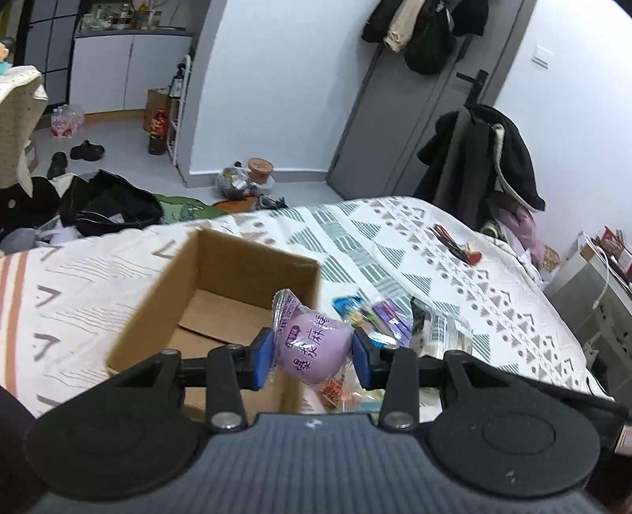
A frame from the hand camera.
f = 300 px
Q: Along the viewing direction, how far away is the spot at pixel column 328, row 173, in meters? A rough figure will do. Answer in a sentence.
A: It's about 1.9 metres away.
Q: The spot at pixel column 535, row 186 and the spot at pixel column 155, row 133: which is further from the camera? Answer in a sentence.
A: The spot at pixel column 155, row 133 is the more distant one.
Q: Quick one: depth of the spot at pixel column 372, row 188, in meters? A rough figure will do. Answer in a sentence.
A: Its depth is about 1.6 metres.
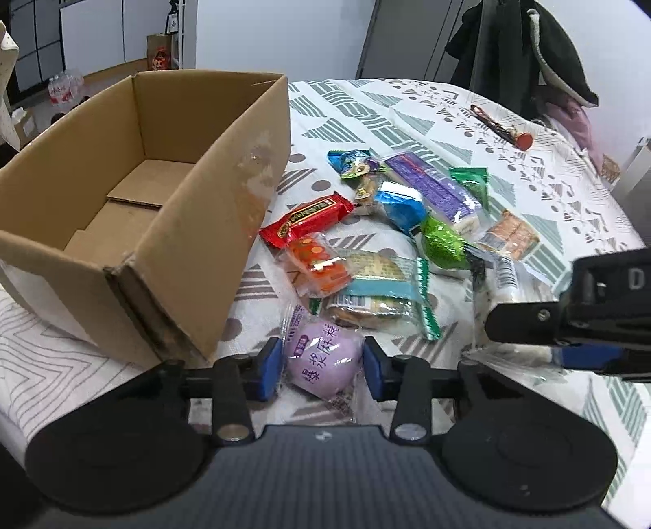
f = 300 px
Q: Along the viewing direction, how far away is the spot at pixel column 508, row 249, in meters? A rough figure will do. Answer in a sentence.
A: It's about 0.2 metres away.
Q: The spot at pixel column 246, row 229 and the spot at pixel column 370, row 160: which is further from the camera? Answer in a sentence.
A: The spot at pixel column 370, row 160 is the more distant one.
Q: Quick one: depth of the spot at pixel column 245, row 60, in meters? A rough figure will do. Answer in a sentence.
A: Its depth is about 1.1 metres.
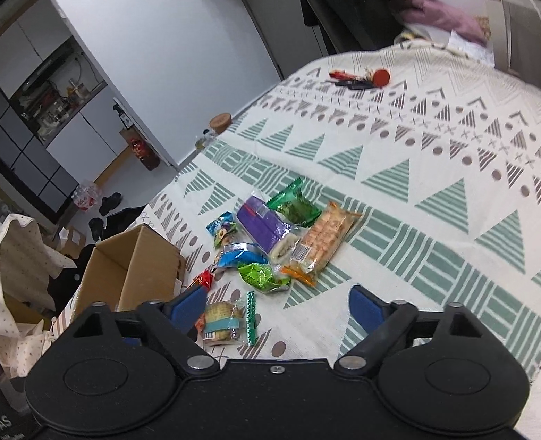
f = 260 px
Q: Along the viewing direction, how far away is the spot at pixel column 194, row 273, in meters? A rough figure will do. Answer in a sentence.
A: It's about 0.4 metres away.
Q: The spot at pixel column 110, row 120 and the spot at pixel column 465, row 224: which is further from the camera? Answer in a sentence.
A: The spot at pixel column 110, row 120 is the more distant one.
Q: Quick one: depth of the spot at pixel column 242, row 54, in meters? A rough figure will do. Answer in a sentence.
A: Its depth is about 1.4 metres.
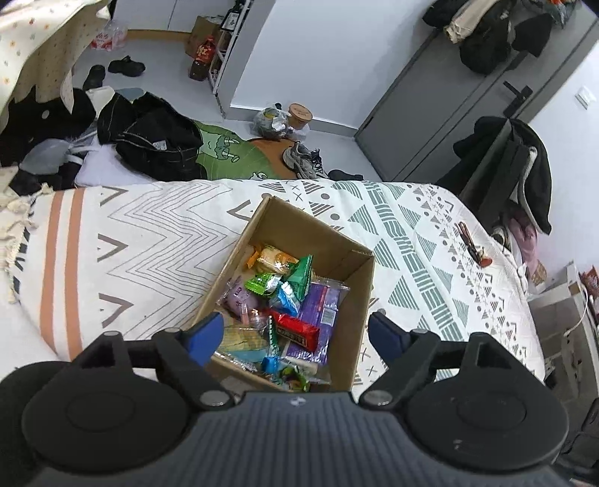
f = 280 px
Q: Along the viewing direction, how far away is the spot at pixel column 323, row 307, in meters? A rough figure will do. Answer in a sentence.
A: It's about 0.3 metres away.
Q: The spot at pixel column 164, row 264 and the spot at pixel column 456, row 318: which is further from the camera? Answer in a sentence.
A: The spot at pixel column 456, row 318 is the more distant one.
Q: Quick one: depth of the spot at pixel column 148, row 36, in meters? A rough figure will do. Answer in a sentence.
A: Its depth is about 1.5 metres.
